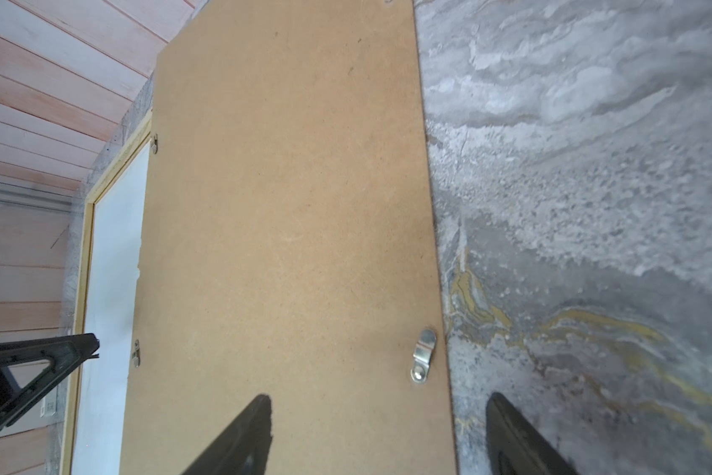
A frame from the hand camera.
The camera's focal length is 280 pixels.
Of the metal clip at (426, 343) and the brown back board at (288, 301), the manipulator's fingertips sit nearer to the metal clip.
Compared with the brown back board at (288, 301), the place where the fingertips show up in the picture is lower.
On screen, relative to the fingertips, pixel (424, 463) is lower.
